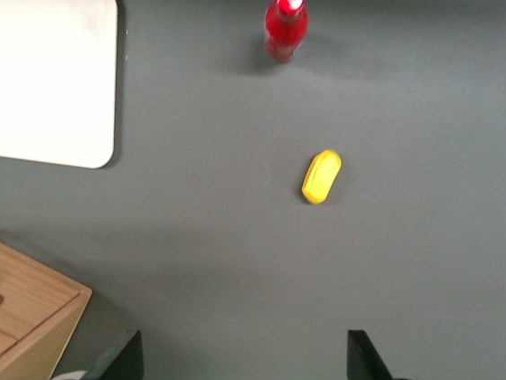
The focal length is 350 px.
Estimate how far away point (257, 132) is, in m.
0.543
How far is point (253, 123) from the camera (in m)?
0.540
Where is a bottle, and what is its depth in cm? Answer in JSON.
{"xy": [285, 18], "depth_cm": 36.2}
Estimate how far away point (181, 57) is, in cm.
51.8
